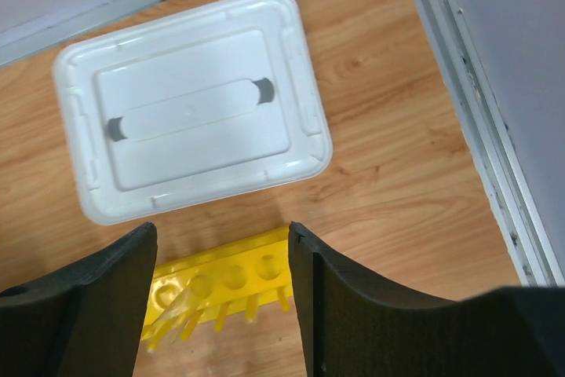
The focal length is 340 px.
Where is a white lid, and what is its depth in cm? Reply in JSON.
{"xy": [198, 129], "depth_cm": 39.6}
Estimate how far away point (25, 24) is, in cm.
41.0
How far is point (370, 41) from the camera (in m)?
0.38
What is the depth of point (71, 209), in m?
0.41
